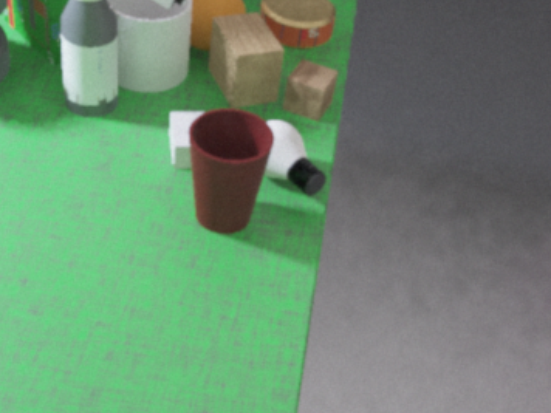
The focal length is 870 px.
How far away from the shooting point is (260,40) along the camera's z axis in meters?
0.86

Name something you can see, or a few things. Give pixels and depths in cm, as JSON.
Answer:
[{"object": "mug", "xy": [149, 42], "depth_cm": 83.9}, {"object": "block", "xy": [310, 90], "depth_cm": 85.6}, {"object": "cup", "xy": [228, 180], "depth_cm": 69.4}]

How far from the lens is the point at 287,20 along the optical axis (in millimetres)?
946

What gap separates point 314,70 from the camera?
0.87m

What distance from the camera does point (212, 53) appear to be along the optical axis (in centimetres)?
89.9

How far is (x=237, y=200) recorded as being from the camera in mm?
716

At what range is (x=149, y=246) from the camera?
0.73 meters

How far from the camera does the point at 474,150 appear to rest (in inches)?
80.95
